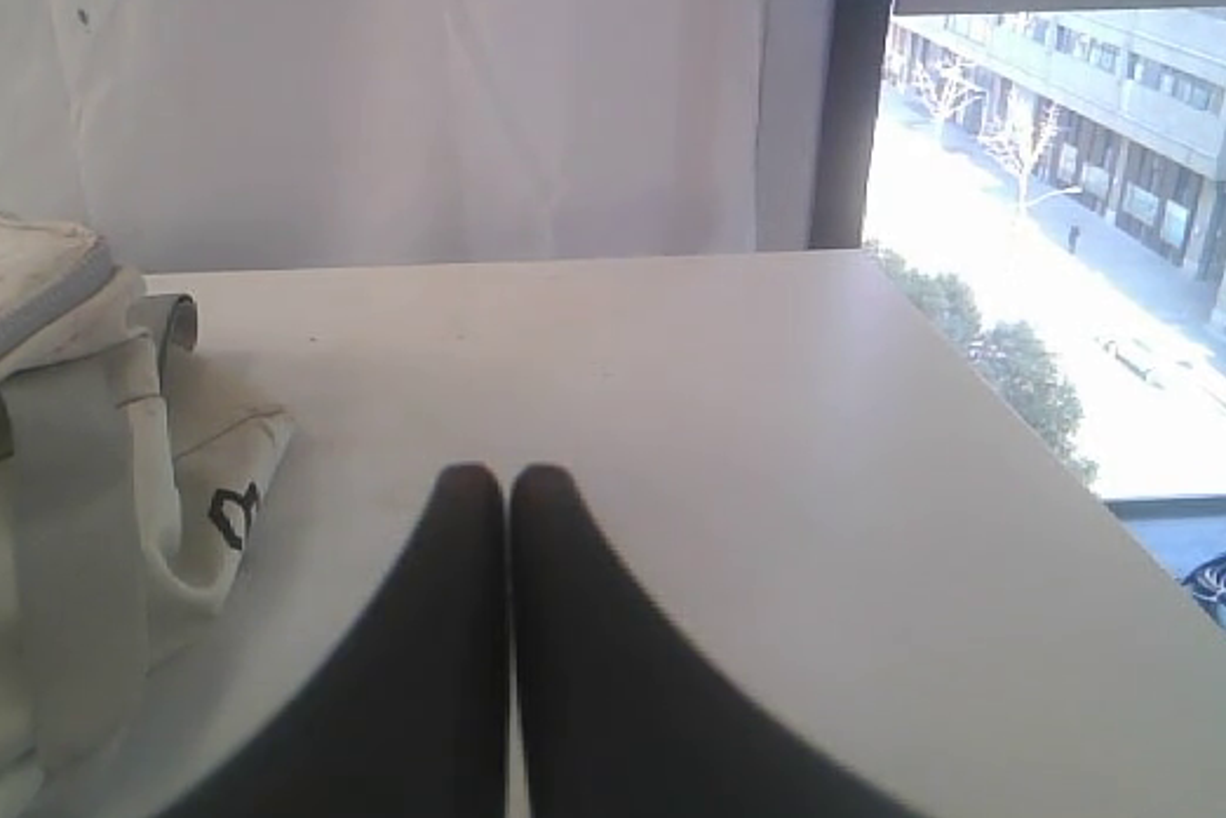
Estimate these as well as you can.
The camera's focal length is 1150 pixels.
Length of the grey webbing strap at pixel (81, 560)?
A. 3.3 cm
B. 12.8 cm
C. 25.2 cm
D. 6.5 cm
B
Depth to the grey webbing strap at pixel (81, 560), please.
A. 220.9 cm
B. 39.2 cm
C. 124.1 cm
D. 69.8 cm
B
